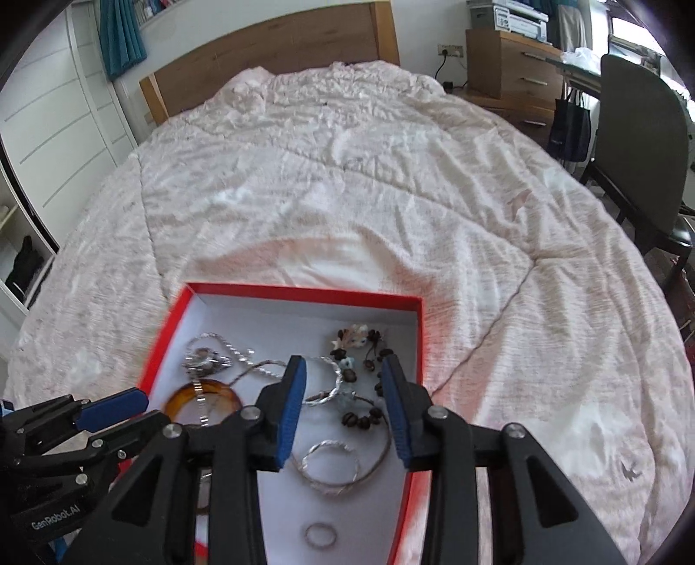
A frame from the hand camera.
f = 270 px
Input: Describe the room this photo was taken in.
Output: It is a bedroom with a desk area in the back corner.
Input: Is point x=344, y=480 nearer to the camera than point x=535, y=473, or the other way round? Format: JSON
Output: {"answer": "point x=535, y=473"}
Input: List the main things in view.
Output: Bed, red-edged box, bracelets, rings or bangles, chair, drawers, printer-like machine, teal curtain, black gripper with blue fingertips
Input: Please identify which of point x=466, y=247 and the bed located at x=348, y=174 is nearest the camera. Format: JSON
Output: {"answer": "point x=466, y=247"}
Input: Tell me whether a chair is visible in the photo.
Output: Yes, there is a dark chair on the right side.
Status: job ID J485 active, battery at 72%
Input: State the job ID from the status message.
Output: J485
